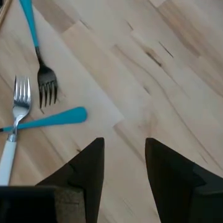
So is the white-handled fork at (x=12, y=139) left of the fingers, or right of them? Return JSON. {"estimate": "left"}
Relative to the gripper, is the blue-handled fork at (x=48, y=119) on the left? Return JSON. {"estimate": true}
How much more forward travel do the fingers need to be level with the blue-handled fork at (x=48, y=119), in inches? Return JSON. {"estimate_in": 5.9}
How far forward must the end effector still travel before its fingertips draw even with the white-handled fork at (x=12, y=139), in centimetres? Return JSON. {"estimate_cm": 13.5}
